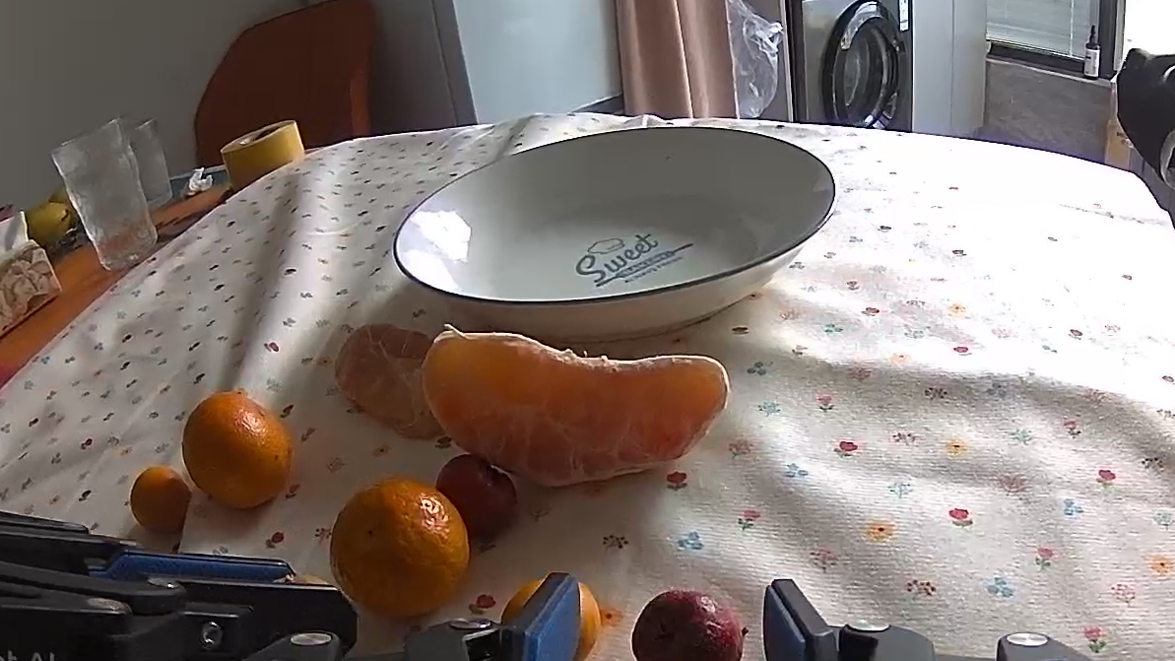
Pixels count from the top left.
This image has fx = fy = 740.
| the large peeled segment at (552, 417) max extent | 87 mm |
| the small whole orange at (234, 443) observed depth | 221 mm |
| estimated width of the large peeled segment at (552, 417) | 40 mm |
